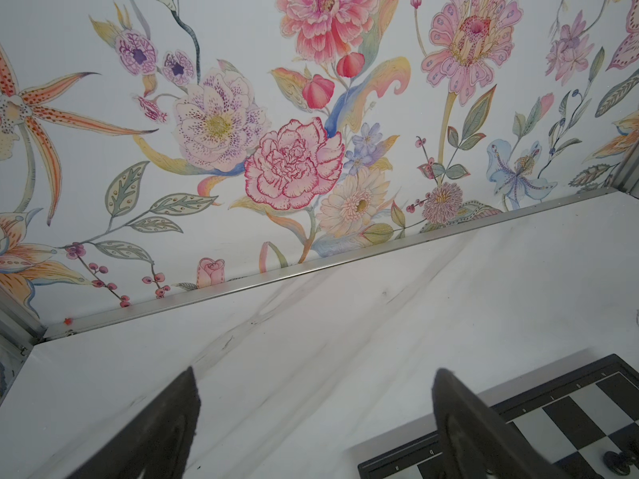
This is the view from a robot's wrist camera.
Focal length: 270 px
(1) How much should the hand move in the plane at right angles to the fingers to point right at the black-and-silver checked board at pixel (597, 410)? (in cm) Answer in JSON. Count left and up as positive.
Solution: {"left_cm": -28.1, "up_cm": -17.9}
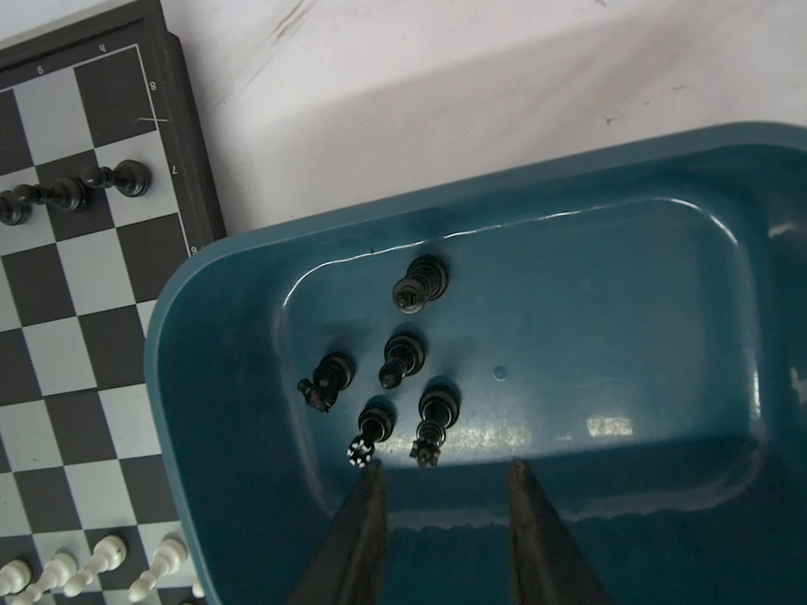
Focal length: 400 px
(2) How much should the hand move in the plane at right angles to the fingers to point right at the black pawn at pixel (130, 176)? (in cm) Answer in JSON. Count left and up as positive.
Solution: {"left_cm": 13.6, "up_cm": 3.7}
